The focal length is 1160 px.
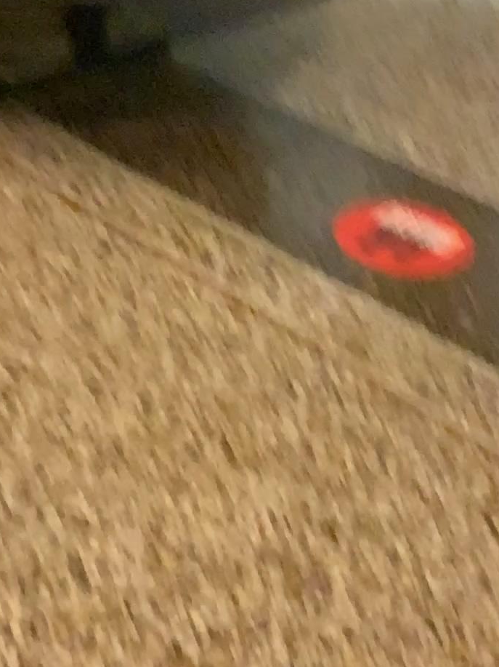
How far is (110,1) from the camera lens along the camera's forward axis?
2.52 metres

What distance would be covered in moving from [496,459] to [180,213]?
3.06 ft

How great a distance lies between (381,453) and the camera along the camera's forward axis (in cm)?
192

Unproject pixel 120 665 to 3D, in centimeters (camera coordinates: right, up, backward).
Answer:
(-17, -44, -153)

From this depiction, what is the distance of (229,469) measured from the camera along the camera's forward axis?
185 cm

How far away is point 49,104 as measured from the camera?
2895 millimetres

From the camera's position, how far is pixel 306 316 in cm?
223

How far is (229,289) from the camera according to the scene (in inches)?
90.0

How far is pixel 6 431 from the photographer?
6.18 ft

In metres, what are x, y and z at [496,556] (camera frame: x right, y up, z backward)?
(0.37, -0.33, -1.74)

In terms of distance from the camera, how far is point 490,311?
2286 mm

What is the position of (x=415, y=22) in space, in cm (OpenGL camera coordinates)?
(51, 96, -360)

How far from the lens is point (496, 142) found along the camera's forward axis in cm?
292
